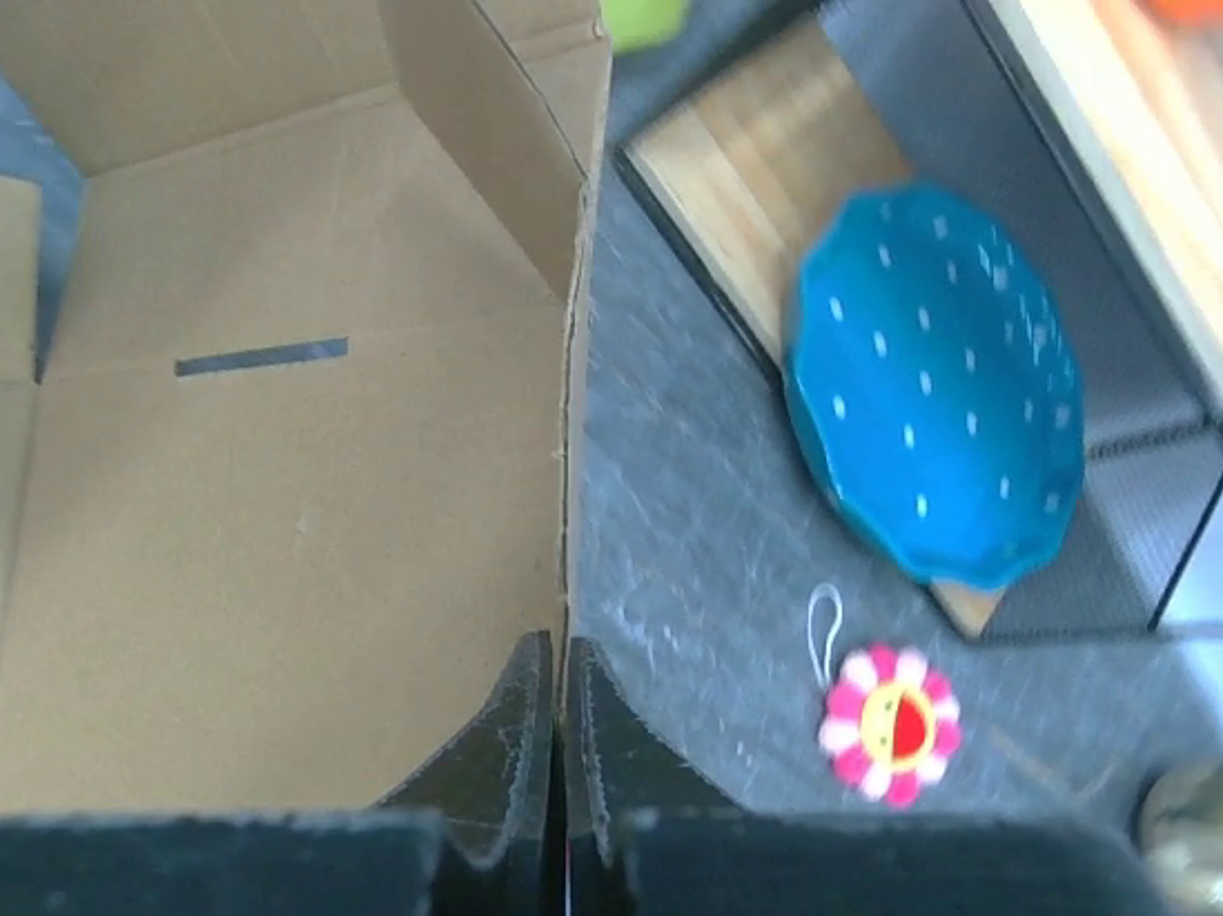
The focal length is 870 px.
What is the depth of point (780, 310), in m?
0.40
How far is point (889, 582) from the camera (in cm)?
42.5
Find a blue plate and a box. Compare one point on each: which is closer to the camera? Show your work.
Blue plate: pixel (930, 368), depth ≈ 42.3 cm
Box: pixel (223, 567), depth ≈ 20.1 cm
Depths: 20.1 < 42.3
Closer to the camera: box
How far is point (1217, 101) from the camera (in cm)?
29.9
